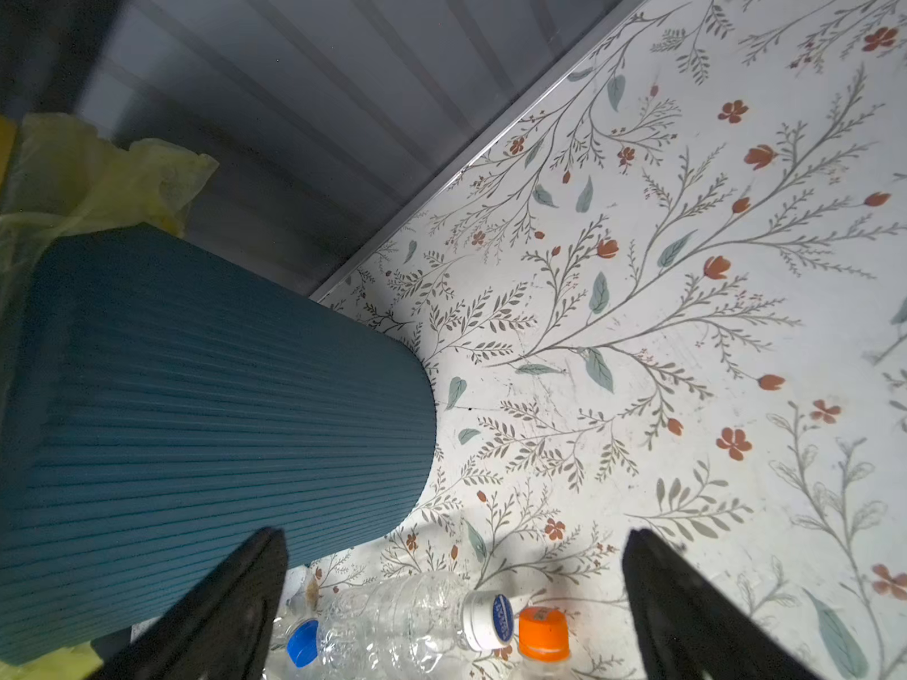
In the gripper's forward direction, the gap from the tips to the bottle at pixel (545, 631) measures 0.065 m.
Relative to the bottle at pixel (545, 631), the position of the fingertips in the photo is higher.
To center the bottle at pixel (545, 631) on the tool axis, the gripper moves 0.055 m right and 0.163 m down.
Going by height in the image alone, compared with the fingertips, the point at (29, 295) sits higher.
